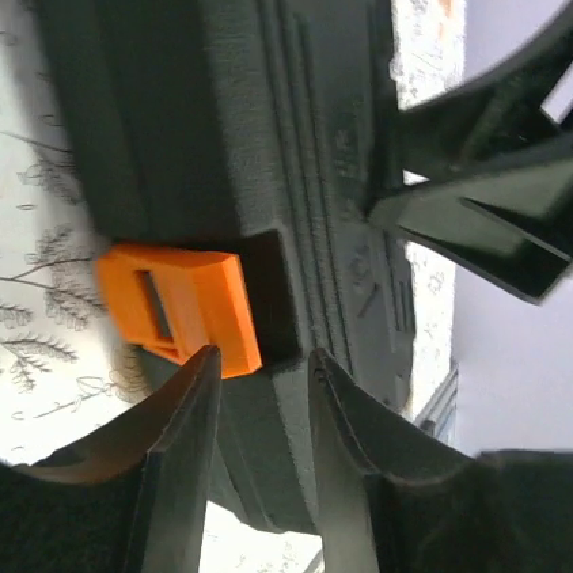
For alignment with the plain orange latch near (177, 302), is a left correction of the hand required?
Yes.

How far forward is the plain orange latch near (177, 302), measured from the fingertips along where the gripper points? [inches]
The forward distance from the fingertips along the gripper's axis to the plain orange latch near (177, 302) is 0.5 in.

